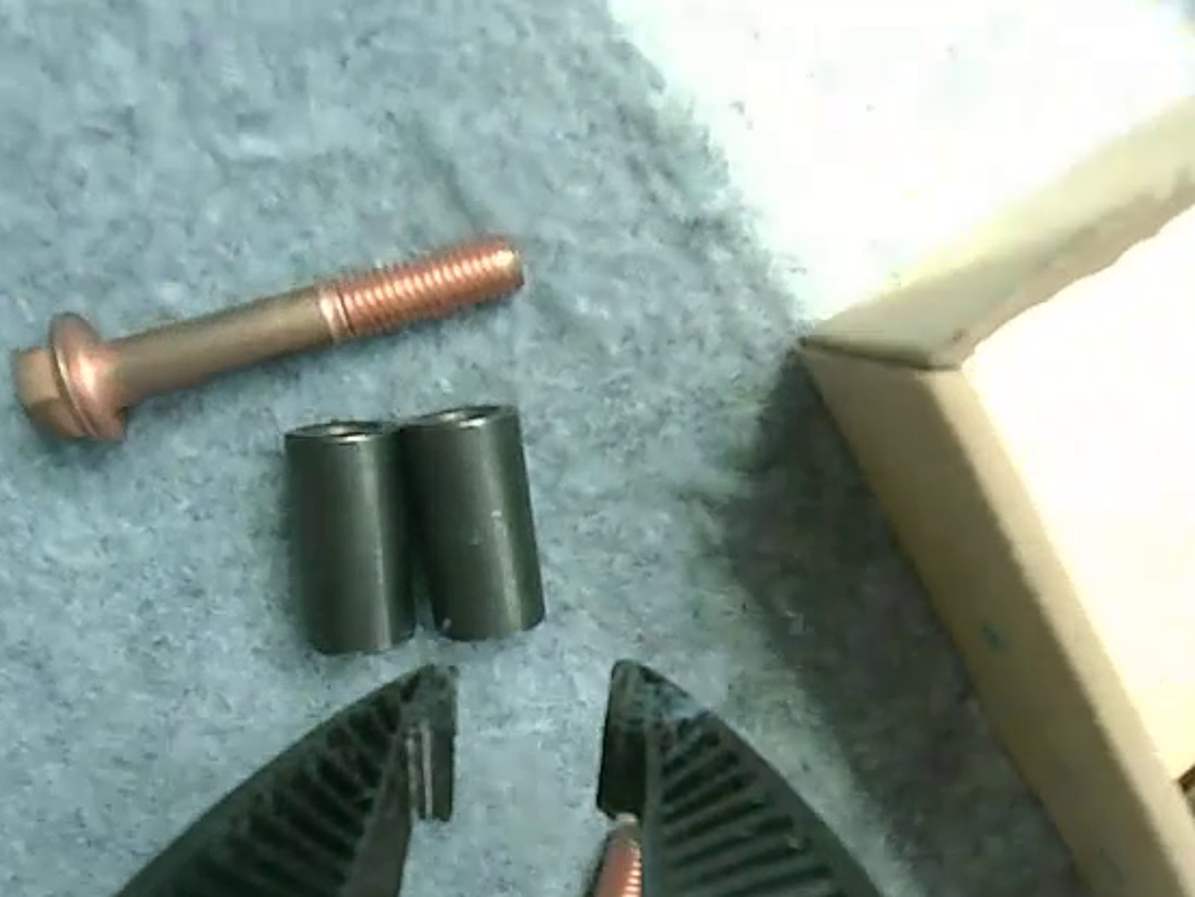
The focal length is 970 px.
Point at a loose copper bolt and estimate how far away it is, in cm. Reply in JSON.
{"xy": [269, 336], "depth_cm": 14.5}
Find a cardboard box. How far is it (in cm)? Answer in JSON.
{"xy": [979, 534], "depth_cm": 12.2}
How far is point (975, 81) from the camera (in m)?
0.150
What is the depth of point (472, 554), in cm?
14.7
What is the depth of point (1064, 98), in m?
0.151
